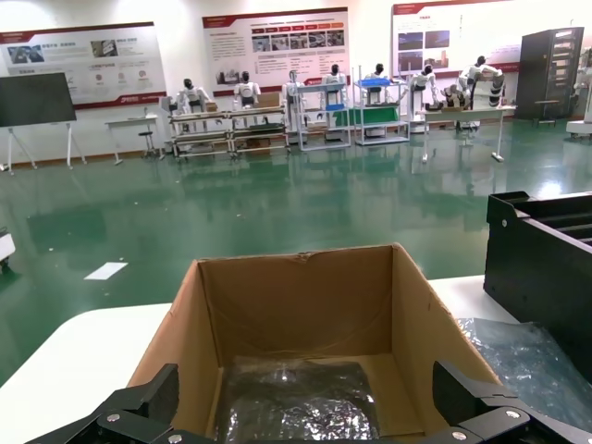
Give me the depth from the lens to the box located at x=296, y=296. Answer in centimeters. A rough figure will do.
44 cm
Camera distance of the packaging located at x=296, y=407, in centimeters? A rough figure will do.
40 cm
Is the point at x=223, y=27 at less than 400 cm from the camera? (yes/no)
No
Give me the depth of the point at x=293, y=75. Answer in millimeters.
6288 mm
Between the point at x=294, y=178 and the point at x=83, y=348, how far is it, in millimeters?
4227 mm
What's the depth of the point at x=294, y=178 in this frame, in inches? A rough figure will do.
184 in
